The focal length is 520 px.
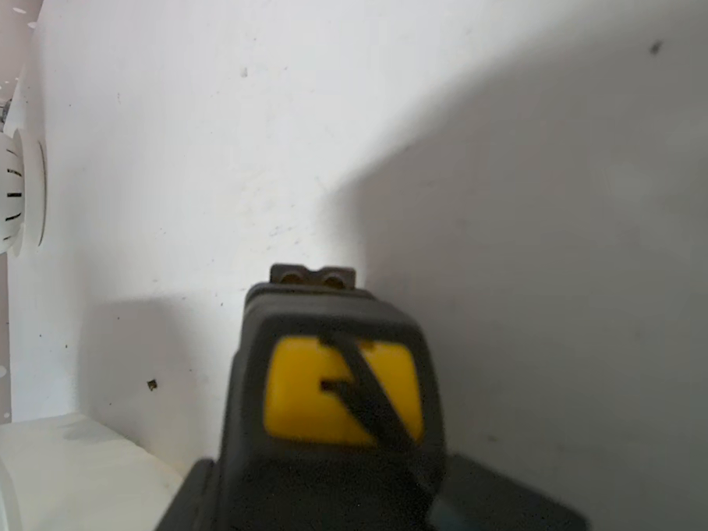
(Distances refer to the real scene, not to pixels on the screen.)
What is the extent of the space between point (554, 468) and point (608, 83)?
0.200ft

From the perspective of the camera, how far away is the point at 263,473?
7.7 cm

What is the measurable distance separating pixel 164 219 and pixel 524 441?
0.18 meters

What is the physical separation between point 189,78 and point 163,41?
0.120 feet

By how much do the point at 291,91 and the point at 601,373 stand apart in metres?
0.10

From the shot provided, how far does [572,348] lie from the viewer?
93 millimetres

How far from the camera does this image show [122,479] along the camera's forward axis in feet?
0.68

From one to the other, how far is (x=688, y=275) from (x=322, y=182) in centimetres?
8.7

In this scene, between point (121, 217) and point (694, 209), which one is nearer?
point (694, 209)

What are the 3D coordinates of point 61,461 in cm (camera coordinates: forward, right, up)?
(21.7, -11.8, -7.2)

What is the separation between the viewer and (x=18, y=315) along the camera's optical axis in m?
0.62

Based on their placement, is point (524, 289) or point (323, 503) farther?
point (524, 289)

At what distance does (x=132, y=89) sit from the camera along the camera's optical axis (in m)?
0.26

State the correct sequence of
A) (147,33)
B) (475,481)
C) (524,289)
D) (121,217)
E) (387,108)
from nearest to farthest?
(475,481)
(524,289)
(387,108)
(147,33)
(121,217)

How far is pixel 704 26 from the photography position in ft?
0.24

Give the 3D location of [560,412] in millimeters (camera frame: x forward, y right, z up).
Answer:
(96, 34, -22)

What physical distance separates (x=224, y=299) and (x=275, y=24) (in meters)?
0.09

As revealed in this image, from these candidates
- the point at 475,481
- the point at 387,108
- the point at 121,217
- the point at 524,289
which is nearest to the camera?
the point at 475,481

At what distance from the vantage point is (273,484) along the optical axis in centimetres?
7.7

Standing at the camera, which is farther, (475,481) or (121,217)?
(121,217)

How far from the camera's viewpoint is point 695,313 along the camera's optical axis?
0.260 feet

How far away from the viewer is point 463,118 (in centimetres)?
10.5

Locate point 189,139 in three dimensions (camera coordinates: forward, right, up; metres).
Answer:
(0.206, -0.068, 0.048)
